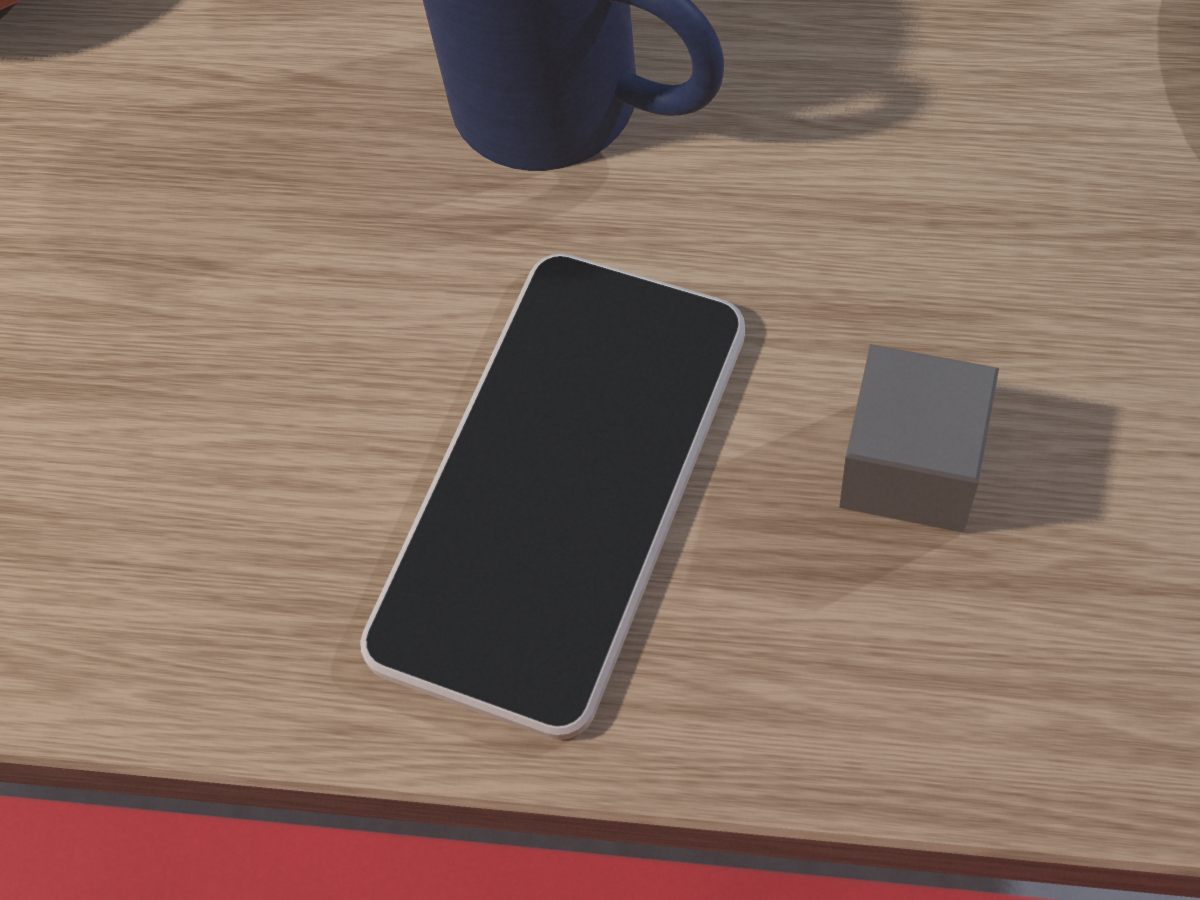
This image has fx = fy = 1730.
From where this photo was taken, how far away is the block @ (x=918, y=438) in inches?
The camera is 19.2 inches from the block @ (x=918, y=438).

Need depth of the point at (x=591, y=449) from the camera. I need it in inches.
Roughly 20.8 inches from the viewpoint.

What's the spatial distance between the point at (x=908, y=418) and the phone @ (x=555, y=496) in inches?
4.2 inches or so.

